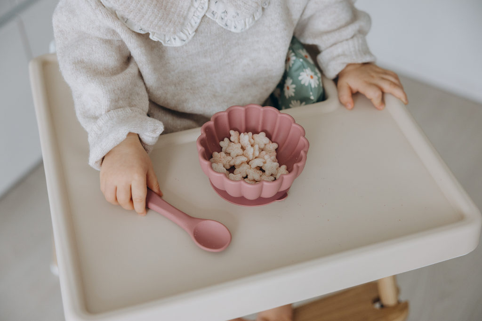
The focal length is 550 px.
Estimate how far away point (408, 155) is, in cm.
62.6
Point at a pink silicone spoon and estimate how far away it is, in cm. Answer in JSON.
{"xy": [192, 224], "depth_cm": 55.2}
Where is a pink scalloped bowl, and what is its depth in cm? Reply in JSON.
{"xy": [254, 124], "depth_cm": 61.9}
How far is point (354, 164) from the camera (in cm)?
61.5
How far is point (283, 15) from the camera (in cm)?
69.4
